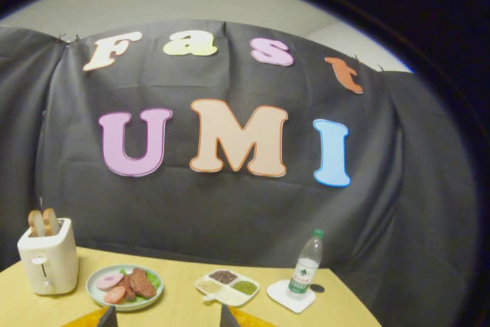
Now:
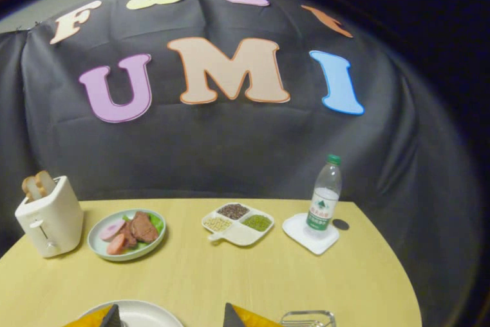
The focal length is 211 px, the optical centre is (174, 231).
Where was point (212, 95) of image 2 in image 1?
[218, 164]
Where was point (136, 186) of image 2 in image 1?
[130, 240]
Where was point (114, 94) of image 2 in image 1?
[129, 146]
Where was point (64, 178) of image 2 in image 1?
[68, 221]
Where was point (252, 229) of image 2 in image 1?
[241, 292]
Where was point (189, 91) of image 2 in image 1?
[199, 157]
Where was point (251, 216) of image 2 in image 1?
[239, 281]
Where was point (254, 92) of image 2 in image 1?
[256, 165]
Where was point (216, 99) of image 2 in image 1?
[221, 169]
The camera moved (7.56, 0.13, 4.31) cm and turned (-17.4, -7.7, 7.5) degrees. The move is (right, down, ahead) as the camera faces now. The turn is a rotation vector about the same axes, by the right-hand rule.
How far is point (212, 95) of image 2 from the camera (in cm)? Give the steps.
Same point in image 1: (218, 164)
Lens distortion: too large to triangulate
Estimated depth ≈ 52.7 cm
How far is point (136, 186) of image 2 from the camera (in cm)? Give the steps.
Same point in image 1: (130, 240)
Lens distortion: too large to triangulate
Estimated depth ≈ 80.9 cm
